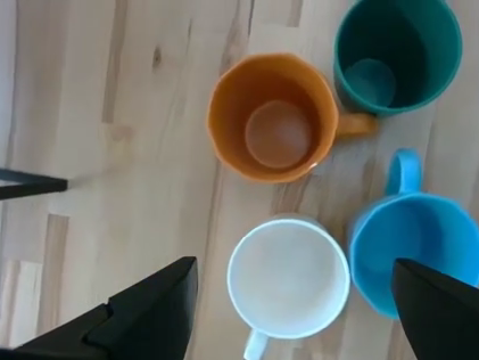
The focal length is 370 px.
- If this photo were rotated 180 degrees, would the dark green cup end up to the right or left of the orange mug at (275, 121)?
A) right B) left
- B)
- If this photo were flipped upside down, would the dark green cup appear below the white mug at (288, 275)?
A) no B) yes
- B)
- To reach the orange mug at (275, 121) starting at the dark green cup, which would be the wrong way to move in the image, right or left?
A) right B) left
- A)
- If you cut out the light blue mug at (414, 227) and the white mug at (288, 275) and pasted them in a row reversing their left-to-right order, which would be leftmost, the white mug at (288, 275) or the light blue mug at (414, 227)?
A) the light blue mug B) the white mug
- A)
